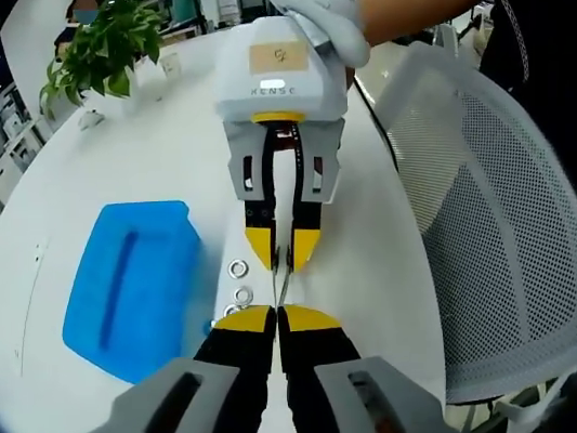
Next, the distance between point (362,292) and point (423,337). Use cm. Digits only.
7.7
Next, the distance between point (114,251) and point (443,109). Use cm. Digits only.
47.4
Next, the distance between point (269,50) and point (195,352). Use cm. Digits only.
22.5
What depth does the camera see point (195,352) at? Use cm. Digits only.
16.6
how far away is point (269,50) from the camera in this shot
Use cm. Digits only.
7.9
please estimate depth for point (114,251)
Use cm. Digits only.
20.9
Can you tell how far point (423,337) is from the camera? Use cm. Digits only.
16.0
